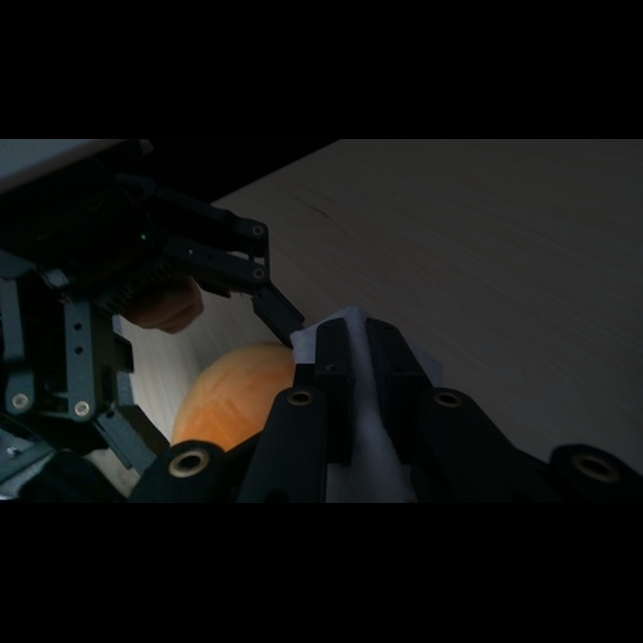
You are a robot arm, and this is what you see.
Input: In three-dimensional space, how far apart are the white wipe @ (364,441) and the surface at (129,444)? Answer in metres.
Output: about 0.097 meters
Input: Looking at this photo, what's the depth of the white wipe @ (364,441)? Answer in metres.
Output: about 0.077 meters
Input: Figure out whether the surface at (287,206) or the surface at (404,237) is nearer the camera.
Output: the surface at (404,237)
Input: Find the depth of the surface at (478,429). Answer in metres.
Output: about 0.059 meters
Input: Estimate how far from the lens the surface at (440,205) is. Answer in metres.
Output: about 0.358 meters
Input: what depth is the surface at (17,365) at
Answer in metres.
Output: about 0.124 meters
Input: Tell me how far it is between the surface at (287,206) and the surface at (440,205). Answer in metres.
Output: about 0.198 meters
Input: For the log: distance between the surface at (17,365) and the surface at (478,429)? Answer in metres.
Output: about 0.157 meters
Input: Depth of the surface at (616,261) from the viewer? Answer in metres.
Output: about 0.250 meters
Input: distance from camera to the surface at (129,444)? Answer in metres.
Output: about 0.124 meters
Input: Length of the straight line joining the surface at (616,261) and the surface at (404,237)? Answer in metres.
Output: about 0.169 meters
